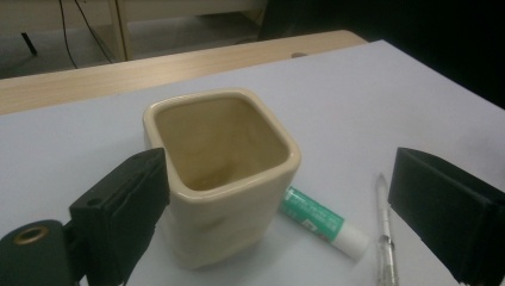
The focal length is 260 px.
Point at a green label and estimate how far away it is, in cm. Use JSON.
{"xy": [316, 217], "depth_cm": 22.8}
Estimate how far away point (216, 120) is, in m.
0.198
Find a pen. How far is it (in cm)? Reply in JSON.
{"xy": [388, 274], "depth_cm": 22.2}
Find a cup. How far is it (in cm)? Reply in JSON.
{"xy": [232, 151], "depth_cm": 22.9}
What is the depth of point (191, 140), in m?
0.200
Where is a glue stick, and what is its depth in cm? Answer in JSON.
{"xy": [301, 209], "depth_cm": 23.1}
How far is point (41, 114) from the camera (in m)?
0.273
